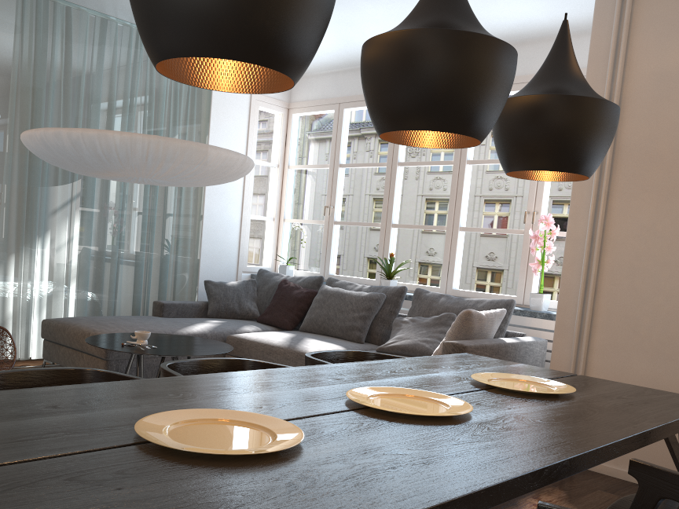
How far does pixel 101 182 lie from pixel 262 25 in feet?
15.5

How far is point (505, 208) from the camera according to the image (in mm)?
62680

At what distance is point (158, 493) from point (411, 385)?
1297 millimetres

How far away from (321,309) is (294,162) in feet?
129

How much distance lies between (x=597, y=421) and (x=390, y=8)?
373 cm

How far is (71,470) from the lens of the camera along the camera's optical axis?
3.75 feet

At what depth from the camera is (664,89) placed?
12.4 feet

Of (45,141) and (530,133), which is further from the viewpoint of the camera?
(45,141)

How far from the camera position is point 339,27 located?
546 cm

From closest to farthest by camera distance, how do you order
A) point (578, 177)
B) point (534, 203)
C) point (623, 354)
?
point (578, 177) → point (623, 354) → point (534, 203)

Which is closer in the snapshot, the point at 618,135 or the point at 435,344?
the point at 618,135

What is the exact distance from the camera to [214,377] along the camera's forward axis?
81.8 inches

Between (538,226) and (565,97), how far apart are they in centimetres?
309

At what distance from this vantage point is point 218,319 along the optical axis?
5.86 meters

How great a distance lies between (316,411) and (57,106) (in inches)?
174

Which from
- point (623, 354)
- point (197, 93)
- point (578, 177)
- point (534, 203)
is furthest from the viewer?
point (197, 93)

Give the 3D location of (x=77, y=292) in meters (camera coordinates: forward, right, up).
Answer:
(5.53, -2.11, -0.31)

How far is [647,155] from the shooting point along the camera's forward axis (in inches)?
150

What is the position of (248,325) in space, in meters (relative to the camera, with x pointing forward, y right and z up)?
(5.62, -0.74, -0.58)

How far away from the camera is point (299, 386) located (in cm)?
206

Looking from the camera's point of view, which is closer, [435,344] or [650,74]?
[650,74]

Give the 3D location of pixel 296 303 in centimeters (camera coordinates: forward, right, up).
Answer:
(570, -35, -41)

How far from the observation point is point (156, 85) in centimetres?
598
